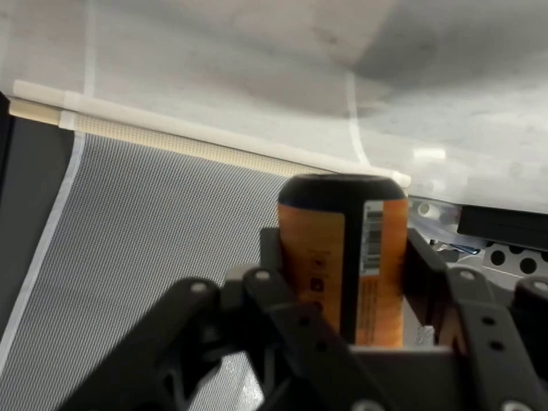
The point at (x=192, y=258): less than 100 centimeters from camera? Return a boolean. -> true
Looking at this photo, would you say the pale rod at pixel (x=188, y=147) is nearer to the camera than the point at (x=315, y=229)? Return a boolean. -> false
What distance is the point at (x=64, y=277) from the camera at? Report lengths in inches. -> 16.7 inches
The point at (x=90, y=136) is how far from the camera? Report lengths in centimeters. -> 41.5 centimeters
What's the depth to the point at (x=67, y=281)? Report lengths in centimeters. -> 42.5 centimeters
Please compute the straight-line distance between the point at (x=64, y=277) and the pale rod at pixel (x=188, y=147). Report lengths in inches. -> 8.0 inches
